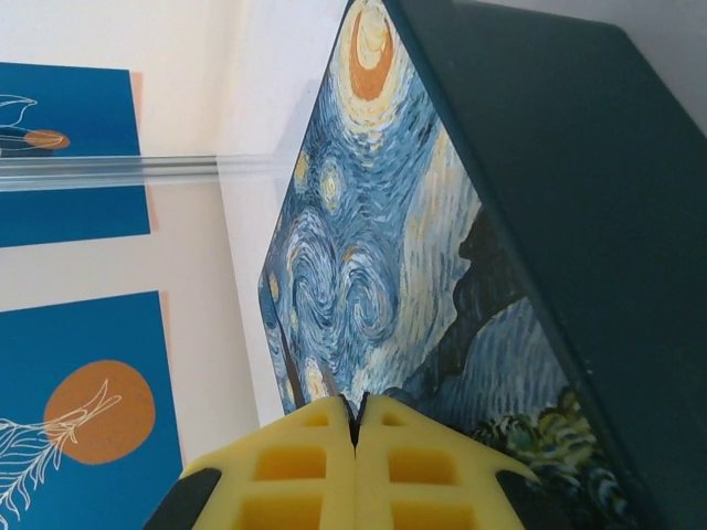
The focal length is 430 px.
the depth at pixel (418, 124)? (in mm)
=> Roughly 90 millimeters from the viewpoint.
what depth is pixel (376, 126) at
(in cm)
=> About 10.7 centimeters from the camera.
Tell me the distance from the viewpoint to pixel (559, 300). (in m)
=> Looks like 0.066 meters.
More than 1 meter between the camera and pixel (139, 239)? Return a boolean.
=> False
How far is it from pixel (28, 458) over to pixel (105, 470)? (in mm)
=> They're about 111 millimeters apart.
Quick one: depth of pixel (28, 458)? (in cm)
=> Somewhere near 65.8 centimeters.
